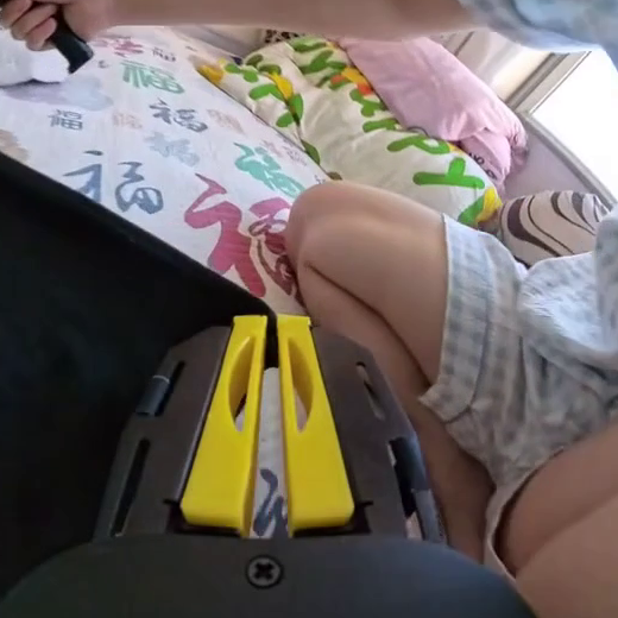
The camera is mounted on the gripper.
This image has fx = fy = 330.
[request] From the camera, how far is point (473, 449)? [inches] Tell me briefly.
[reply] Roughly 12.8 inches.
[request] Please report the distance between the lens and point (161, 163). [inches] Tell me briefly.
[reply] 15.4 inches or so.
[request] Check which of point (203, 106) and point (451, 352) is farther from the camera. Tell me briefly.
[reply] Probably point (203, 106).
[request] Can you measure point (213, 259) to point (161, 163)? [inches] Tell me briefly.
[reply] 7.1 inches
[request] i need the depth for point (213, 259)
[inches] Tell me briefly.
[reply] Close to 13.3 inches.
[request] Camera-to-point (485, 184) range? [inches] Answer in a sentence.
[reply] I'd estimate 29.9 inches.
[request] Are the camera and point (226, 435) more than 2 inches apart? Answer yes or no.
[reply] Yes.
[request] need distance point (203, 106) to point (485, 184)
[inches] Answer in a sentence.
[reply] I'd say 27.6 inches.
